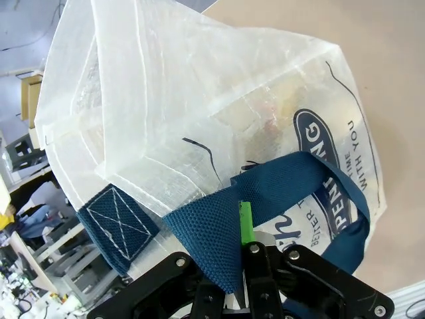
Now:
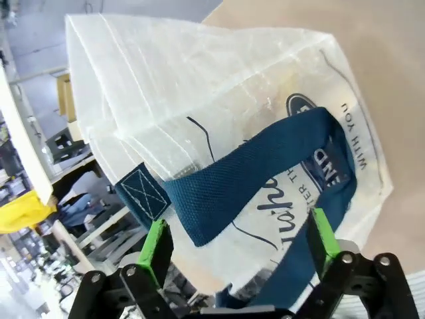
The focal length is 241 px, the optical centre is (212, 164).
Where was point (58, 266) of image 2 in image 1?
[16, 279]
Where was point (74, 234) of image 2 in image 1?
[32, 247]
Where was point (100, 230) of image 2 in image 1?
[58, 244]
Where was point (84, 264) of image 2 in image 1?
[41, 278]
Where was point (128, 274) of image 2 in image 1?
on the gripper
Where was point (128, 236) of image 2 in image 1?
[86, 251]
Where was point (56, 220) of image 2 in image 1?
[14, 232]
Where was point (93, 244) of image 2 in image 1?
[52, 257]
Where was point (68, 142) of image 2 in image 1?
[28, 149]
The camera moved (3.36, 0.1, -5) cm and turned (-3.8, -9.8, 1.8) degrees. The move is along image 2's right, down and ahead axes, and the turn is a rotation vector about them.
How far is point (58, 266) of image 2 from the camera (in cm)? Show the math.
Match in image 1: (16, 279)
Lens distortion: too large to triangulate
Estimated depth: about 208.7 cm
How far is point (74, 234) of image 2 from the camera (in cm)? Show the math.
Match in image 1: (32, 247)
Lens distortion: too large to triangulate
Estimated depth: about 201.5 cm
